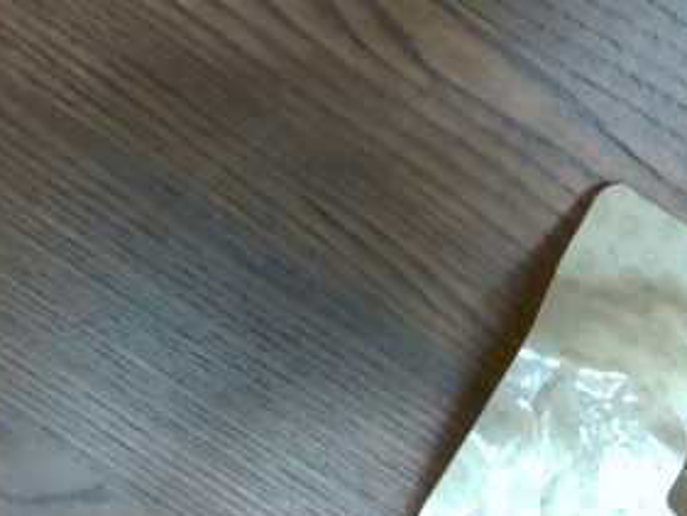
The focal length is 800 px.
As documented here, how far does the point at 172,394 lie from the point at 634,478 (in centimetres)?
12.1

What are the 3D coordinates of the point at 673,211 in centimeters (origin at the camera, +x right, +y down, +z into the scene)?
(7.9, -1.1, 19.3)

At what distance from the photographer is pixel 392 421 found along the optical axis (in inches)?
8.45

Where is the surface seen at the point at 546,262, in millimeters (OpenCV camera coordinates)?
(50, 1, 199)

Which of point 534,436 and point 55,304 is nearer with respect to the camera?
point 534,436

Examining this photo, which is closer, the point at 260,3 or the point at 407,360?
the point at 260,3

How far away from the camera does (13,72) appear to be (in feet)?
0.647

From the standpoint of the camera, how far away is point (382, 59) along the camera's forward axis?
189 millimetres

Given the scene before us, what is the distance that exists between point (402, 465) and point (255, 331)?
0.055 m

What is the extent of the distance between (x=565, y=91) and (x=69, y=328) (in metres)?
0.142

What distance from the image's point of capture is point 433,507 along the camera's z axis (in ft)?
0.685

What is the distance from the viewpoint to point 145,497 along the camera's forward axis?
0.751 feet

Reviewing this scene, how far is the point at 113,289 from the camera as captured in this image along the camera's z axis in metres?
0.211

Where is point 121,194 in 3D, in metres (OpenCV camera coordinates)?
(-0.057, -0.016, 0.204)

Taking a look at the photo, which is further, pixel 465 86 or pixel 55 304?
pixel 55 304

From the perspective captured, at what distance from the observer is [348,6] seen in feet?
0.610

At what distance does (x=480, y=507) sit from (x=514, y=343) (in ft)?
0.141

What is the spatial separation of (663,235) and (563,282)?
0.087ft

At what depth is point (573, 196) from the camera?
0.635 feet

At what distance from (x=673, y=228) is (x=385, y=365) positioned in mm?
79

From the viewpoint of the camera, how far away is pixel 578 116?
18.8cm
